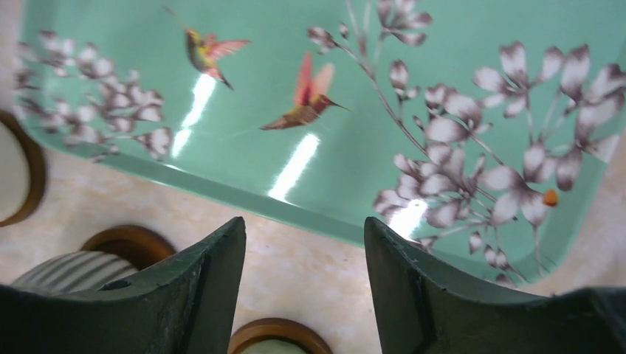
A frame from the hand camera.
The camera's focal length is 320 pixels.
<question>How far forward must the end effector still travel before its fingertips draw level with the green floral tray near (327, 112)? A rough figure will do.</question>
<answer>12cm</answer>
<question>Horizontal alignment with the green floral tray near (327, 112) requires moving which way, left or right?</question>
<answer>right</answer>
